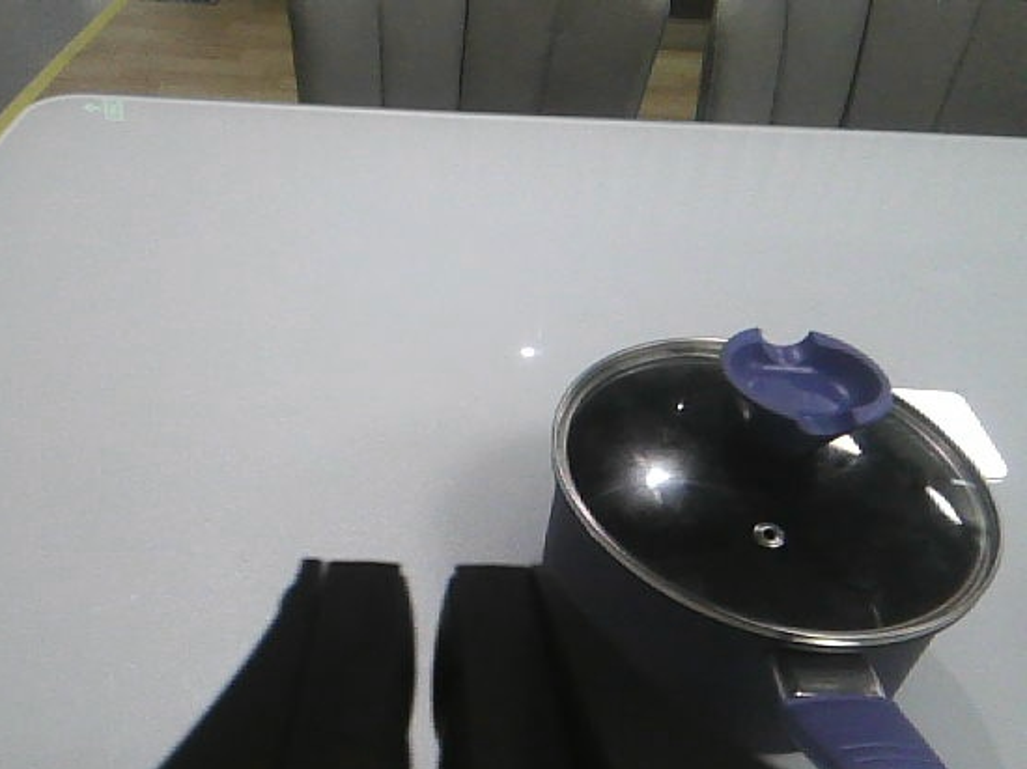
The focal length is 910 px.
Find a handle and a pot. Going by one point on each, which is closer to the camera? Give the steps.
Handle: at (854, 736), depth ≈ 28.1 cm
Pot: at (772, 531), depth ≈ 33.3 cm
Compare the depths: 28.1 < 33.3
Closer: handle
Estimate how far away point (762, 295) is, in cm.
63.8
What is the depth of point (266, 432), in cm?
50.7
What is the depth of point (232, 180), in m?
0.729
